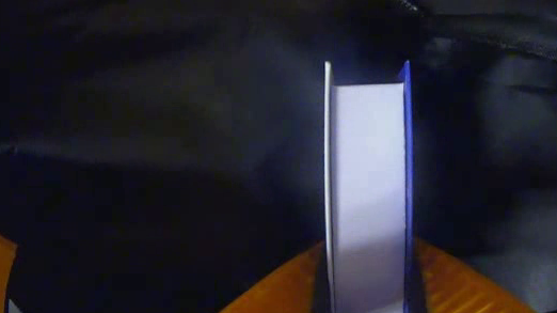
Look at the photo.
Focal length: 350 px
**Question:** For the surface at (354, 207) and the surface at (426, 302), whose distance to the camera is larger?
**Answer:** The surface at (354, 207).

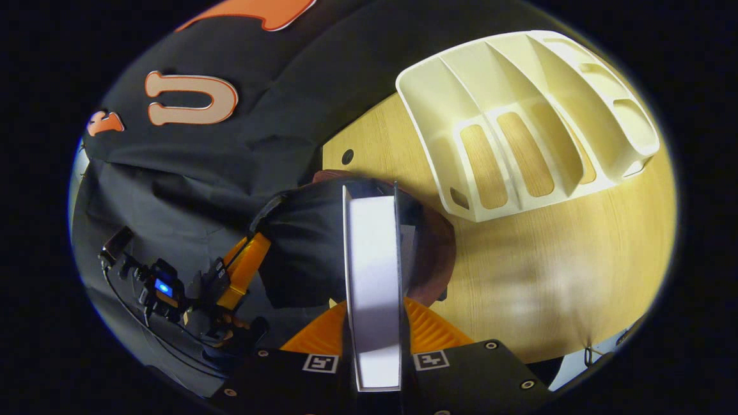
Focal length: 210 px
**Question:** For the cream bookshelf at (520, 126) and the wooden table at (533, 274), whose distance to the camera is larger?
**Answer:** The cream bookshelf.

